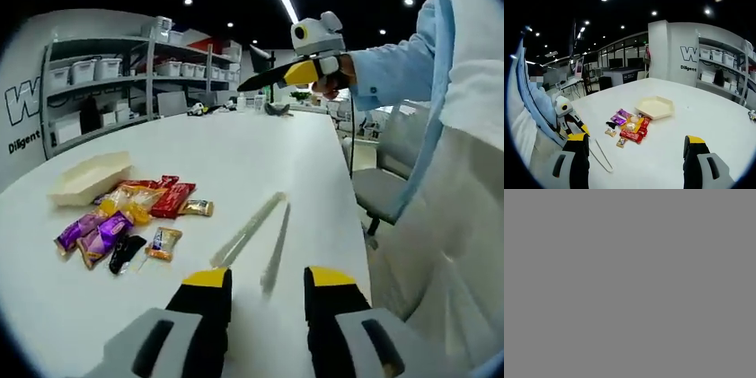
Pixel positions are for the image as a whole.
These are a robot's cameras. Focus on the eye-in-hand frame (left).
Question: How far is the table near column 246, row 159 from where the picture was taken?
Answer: ~15.9 in

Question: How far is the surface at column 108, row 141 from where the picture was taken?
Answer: ~26.2 in

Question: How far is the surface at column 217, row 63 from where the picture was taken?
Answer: ~154.0 in

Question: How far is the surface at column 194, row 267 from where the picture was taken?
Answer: ~6.1 in

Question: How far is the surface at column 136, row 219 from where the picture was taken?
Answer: ~7.7 in

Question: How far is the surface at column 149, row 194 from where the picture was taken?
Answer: ~9.2 in

